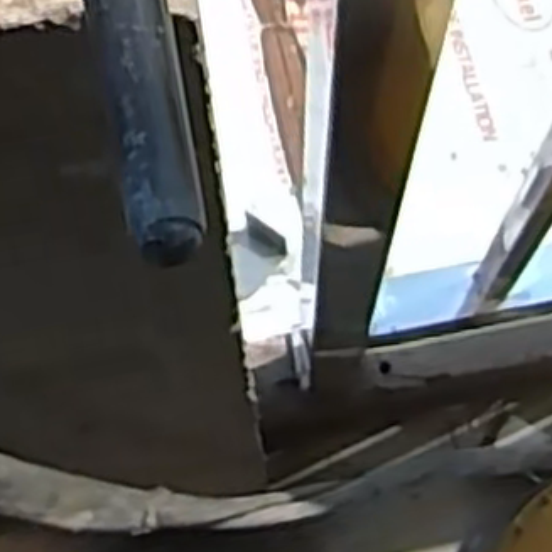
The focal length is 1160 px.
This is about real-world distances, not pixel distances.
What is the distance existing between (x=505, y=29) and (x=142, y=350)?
0.99 m

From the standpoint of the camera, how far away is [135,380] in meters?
0.60

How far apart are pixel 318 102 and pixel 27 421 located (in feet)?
2.73

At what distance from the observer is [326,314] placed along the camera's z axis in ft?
3.87

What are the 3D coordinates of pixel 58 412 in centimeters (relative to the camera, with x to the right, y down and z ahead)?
(-11.4, 7.2, 61.9)

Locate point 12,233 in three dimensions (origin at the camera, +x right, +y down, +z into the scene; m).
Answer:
(-0.085, -0.014, 0.380)

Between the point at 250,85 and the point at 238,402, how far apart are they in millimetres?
796

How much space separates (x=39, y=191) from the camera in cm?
35.7

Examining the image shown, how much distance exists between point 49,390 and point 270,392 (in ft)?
1.90

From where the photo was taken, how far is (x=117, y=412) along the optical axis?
65.3 cm

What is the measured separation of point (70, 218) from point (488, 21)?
3.742 ft

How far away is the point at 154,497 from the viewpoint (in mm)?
647

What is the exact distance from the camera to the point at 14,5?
26.8 centimetres

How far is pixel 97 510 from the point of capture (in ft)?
1.88

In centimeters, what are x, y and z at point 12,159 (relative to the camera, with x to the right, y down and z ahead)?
(-7.6, -3.4, 34.3)

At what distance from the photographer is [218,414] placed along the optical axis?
69.7 cm

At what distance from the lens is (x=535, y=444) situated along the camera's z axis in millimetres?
1189
